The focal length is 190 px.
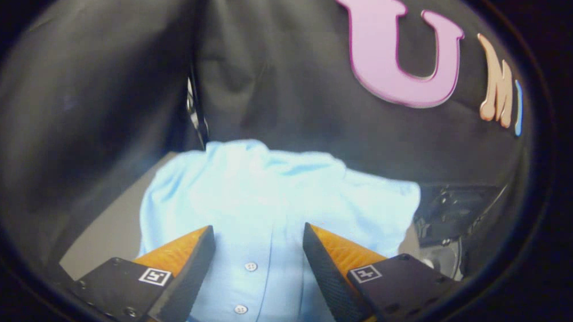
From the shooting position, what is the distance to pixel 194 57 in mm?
364

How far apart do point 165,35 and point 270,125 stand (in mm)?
366

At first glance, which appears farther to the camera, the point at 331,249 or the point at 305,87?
the point at 305,87

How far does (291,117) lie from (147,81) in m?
0.348

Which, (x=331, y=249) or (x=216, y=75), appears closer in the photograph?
(x=331, y=249)

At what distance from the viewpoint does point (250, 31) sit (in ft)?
1.036

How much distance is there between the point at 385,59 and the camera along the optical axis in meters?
0.304

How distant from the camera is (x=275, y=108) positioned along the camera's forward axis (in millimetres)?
442

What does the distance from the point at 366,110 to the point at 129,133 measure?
51.5 cm

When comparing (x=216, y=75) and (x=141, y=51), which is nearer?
(x=141, y=51)

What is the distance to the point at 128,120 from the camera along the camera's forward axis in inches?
9.96

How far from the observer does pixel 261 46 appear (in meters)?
0.341

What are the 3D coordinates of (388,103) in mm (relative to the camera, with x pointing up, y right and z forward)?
(150, 244, 372)

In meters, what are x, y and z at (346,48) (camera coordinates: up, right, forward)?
(0.268, 0.137, 0.313)

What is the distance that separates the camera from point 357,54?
0.316 metres

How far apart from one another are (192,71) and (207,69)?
4.1 cm

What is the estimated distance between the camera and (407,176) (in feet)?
1.607

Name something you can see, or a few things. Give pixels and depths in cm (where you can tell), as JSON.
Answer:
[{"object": "light blue button-up shirt", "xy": [270, 198]}, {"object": "black cloth wall", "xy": [264, 54], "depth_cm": 35.5}]
